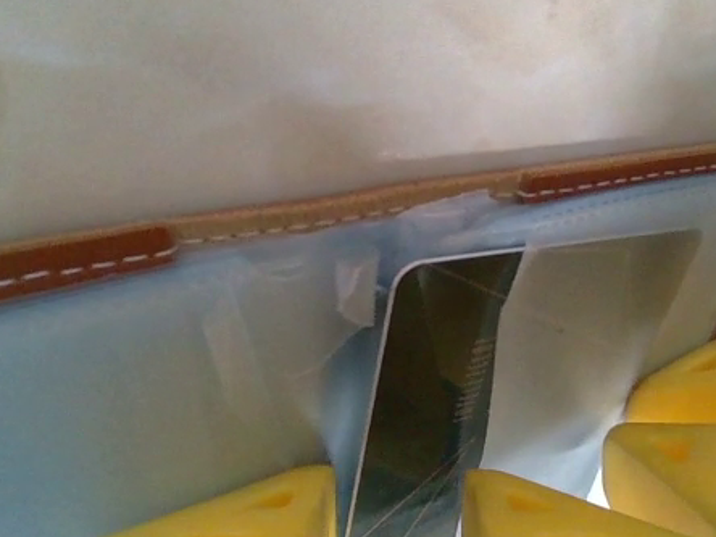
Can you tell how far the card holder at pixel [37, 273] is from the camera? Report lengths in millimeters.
Approx. 65mm

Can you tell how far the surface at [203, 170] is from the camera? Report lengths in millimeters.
Approx. 68mm

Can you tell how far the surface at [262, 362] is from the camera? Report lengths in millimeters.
Approx. 81mm

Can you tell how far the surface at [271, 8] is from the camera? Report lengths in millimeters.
Approx. 62mm

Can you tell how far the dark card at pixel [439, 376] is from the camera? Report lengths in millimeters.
Approx. 88mm

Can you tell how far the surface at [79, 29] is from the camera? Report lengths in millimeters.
Approx. 57mm

